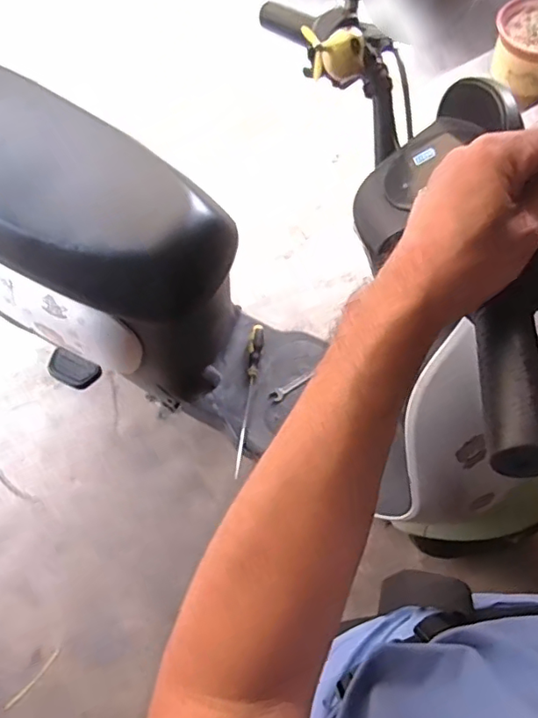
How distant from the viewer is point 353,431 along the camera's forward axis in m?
0.273

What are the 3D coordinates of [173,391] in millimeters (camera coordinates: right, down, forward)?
(-202, 72, 1173)

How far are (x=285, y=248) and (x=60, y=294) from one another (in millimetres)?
1006

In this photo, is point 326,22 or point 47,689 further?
point 47,689

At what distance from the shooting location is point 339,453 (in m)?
0.270

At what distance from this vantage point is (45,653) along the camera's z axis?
1273 mm

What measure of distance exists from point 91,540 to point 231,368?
0.542 meters

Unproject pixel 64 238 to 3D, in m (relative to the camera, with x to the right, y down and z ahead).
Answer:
(-0.299, -0.173, 0.844)

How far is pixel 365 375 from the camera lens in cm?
27.6

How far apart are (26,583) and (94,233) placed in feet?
3.298

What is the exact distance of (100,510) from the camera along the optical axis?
1.390 meters

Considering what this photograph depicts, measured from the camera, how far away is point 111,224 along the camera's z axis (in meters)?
0.835

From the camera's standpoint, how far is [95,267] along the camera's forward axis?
2.750ft

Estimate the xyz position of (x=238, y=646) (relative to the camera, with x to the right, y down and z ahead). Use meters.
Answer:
(-0.014, 0.130, 0.237)

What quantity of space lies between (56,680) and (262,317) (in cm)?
107.2

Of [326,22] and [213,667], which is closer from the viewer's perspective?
[213,667]

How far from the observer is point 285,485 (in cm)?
26.4

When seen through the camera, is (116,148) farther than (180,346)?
No

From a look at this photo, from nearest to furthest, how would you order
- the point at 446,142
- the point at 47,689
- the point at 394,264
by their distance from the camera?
the point at 394,264 < the point at 446,142 < the point at 47,689

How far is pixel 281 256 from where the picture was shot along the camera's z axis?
5.838ft

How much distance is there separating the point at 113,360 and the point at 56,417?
1.989 ft

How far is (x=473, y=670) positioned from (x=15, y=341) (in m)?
1.702

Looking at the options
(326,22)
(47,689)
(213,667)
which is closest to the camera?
(213,667)
